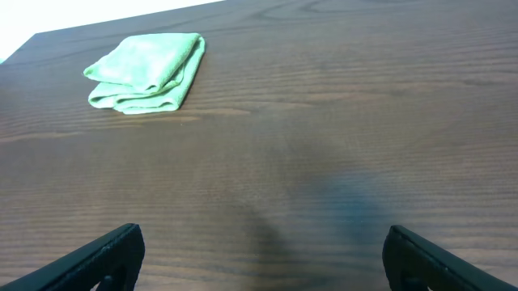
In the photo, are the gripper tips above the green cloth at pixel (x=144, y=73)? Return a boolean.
false
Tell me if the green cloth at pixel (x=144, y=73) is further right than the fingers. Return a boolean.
false
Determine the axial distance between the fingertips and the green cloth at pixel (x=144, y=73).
~29 cm
